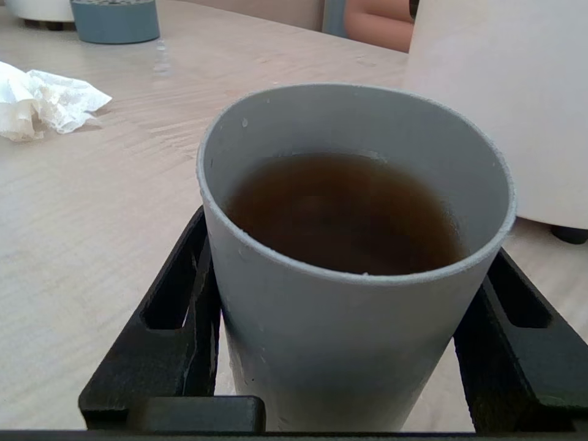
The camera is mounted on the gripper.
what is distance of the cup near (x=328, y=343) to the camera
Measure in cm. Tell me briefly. That's 6.9cm.
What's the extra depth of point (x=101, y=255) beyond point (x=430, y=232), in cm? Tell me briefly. Estimated 11.4cm.
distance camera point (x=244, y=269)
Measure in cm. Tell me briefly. Roughly 6.7cm from the viewpoint.
